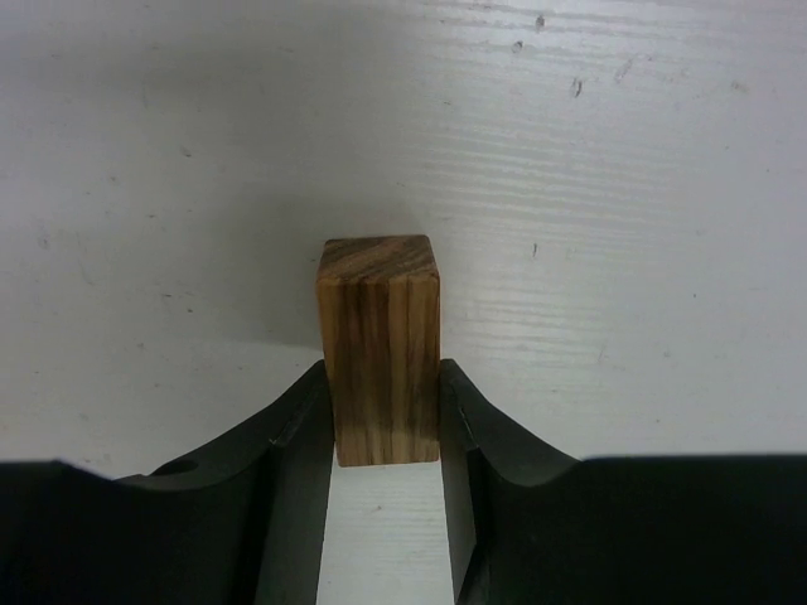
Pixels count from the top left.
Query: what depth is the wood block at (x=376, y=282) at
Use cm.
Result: The wood block at (x=376, y=282) sits about 12 cm away.
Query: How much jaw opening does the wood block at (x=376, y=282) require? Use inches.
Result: Around 1 in, I'd say.
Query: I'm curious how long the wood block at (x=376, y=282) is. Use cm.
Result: 6 cm.
